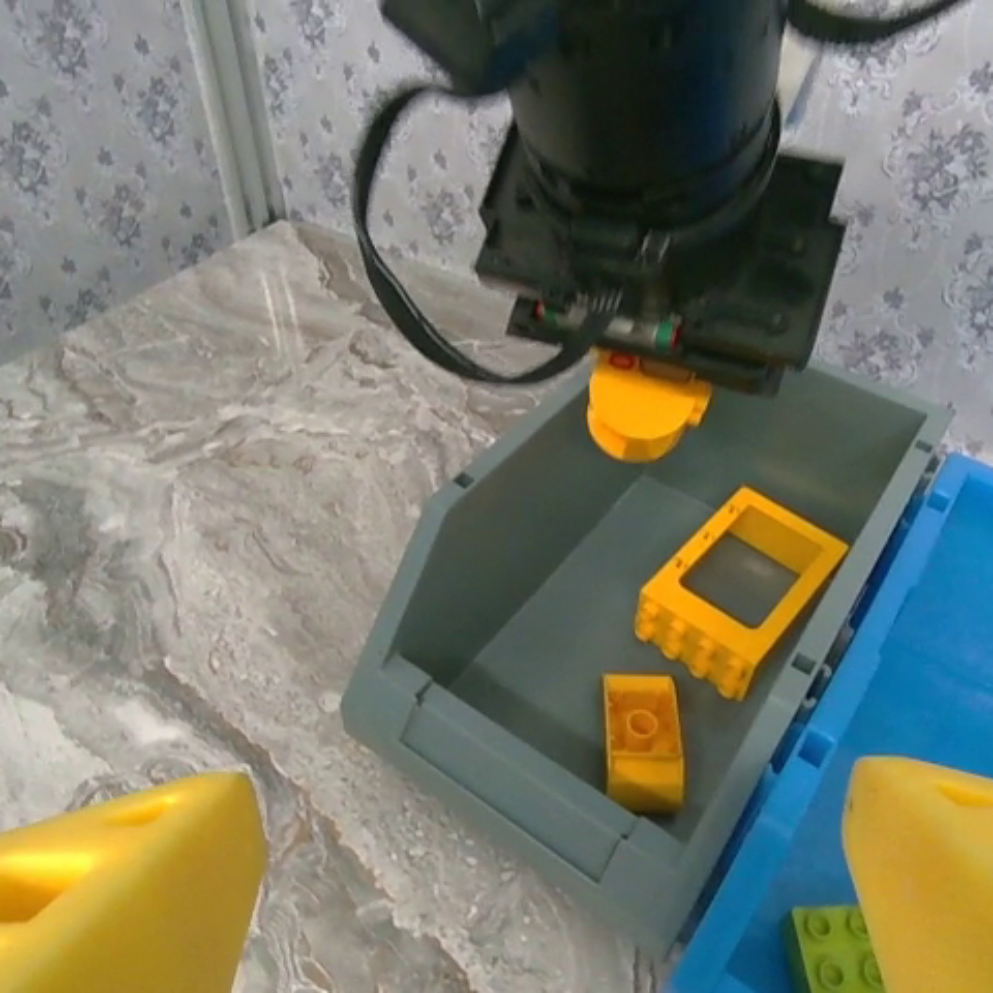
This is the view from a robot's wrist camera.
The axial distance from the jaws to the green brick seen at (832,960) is 4.5 inches.
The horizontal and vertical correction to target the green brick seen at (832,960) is 4.0 inches right and 7.7 inches down.
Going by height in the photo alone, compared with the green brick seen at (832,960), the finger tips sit higher.
